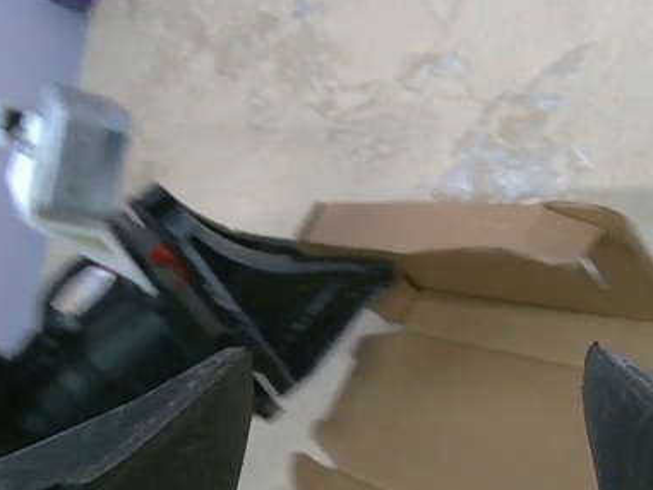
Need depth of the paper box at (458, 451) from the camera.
12 in
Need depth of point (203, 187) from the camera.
22 in
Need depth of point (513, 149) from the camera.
14 in
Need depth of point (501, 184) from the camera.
14 in
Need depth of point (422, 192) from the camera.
16 in
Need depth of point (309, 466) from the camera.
13 in
